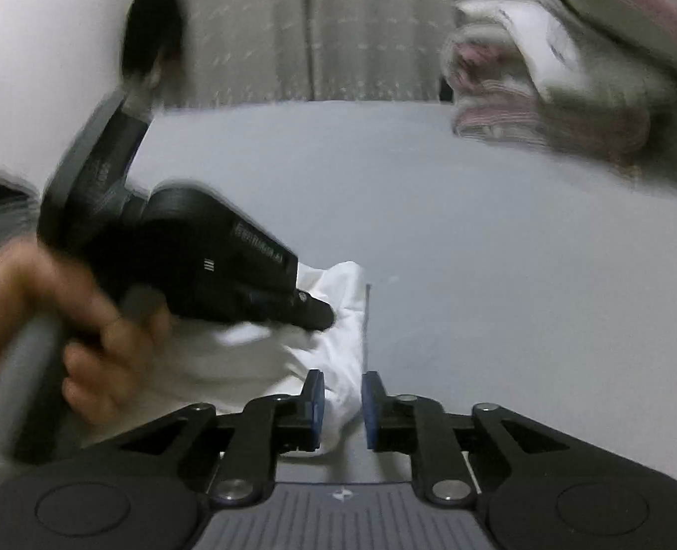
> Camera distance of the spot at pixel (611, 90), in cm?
49.7cm
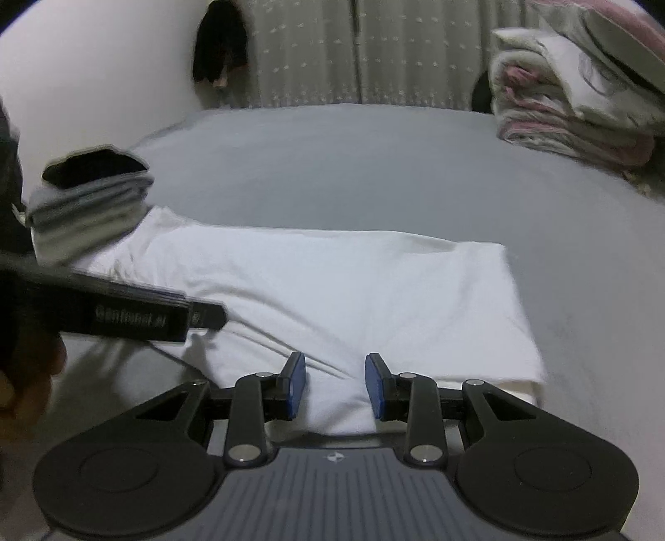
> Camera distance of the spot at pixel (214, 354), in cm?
17.1cm
